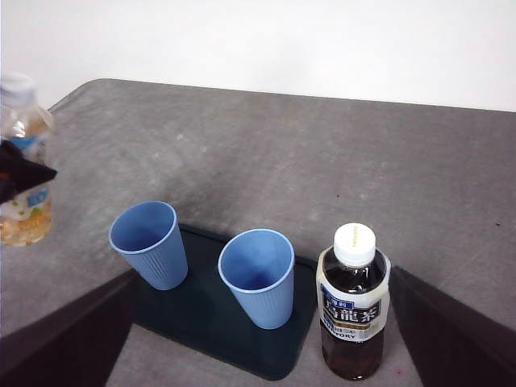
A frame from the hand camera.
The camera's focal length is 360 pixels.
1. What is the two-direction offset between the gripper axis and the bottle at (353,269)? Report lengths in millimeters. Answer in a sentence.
The in-plane displacement from the gripper axis to the bottle at (353,269) amounts to 69mm to the right and 87mm down.
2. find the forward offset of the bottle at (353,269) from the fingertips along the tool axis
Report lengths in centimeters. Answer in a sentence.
Along the gripper's pointing direction, the bottle at (353,269) lies ahead of the fingertips by 13.8cm.
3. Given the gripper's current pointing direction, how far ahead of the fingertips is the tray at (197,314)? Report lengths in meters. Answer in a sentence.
In the gripper's forward direction, the gap from the tips to the tray at (197,314) measures 0.276m.
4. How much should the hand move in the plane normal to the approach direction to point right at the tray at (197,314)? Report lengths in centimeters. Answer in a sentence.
In the gripper's own frame, pointing the fingers straight at the tray at (197,314) calls for a shift of 8.6cm to the left and 24.5cm down.
